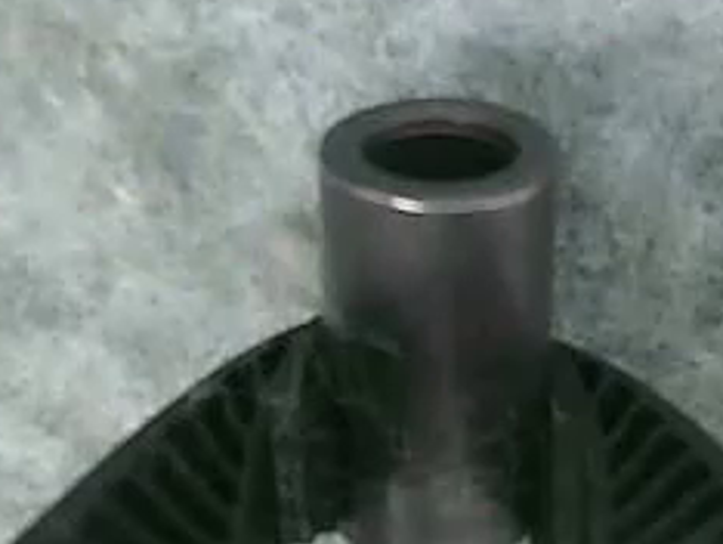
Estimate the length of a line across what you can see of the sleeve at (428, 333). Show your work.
Real size: about 1.7 cm
Endpoints: (341, 333), (551, 333)
Apparent size = 551 - 341 = 210 px
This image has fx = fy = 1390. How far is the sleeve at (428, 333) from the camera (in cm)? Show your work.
Depth = focal length * real size / apparent size = 1390 * 1.7 / 210 = 11.3 cm
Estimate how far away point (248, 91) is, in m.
0.124
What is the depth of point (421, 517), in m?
0.115
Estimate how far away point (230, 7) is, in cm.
12.2
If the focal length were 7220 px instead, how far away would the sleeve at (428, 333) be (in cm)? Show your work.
Depth = focal length * real size / apparent size = 7220 * 1.7 / 210 = 58.4 cm
